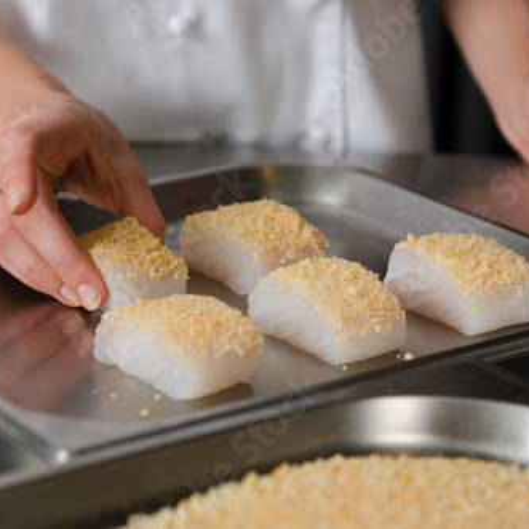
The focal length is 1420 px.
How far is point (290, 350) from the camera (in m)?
0.622
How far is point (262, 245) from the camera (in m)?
0.686
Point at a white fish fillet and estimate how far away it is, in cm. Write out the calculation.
Position in the image: (181, 346)
Edges: (95, 336), (259, 353)
Size in pixels = √((259 − 95)² + (353 − 336)²) = 165 px
Physical size ≈ 6.8 cm
Depth = focal length × physical size ÷ size in pixels = 1420 × 6.8 ÷ 165 = 58.5 cm
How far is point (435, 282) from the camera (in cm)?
65.0
